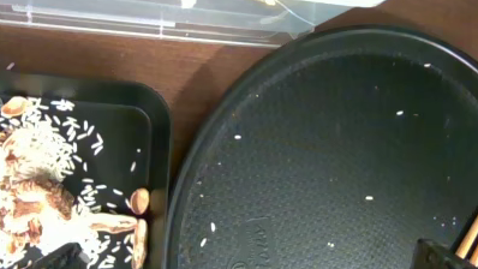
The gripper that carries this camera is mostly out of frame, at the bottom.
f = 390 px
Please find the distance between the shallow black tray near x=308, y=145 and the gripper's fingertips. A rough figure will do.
Something like 22 cm.
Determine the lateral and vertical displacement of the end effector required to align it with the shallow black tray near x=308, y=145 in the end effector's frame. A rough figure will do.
Move the gripper 5 cm right and 8 cm down.
